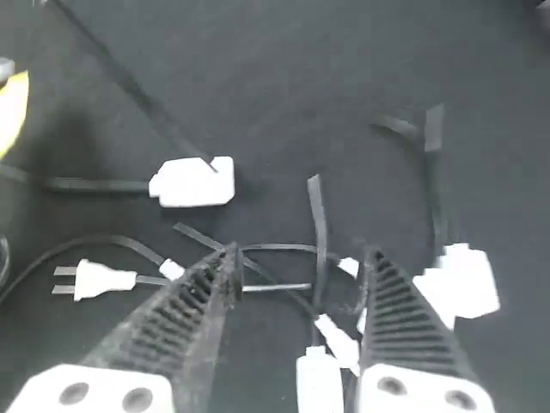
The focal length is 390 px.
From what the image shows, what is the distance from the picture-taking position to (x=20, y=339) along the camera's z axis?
274mm

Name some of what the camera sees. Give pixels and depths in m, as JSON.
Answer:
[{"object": "loose plugs", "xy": [95, 279], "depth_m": 0.281}]

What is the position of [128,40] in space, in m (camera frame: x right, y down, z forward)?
(-0.105, -0.119, 0.290)

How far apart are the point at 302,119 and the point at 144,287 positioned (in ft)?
0.57

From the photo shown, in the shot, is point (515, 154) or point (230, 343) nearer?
point (230, 343)

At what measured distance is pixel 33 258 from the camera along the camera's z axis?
277mm

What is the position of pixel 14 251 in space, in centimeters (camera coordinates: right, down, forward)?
(-18.0, 3.6, 27.6)

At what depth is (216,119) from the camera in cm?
29.8

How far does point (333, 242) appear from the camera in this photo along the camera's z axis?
0.31 meters

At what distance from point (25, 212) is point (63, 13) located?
5.75 inches

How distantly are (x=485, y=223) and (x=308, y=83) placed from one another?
0.19 meters

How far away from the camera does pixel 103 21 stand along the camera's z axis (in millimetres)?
288

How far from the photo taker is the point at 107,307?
28.4cm

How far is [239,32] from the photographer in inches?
11.92

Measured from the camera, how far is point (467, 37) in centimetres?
33.1

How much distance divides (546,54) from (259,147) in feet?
0.89

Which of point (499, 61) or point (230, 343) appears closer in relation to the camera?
point (230, 343)
